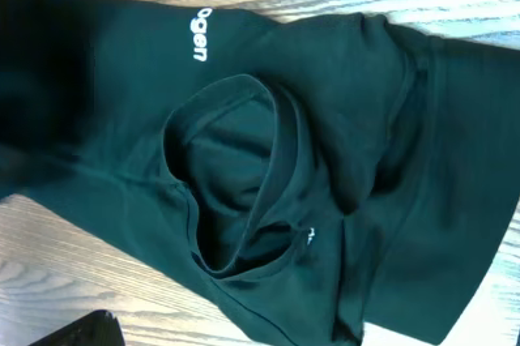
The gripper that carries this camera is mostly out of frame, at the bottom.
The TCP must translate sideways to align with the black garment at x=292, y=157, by 0.014 m to the left.
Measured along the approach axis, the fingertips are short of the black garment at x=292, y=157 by 0.130 m.
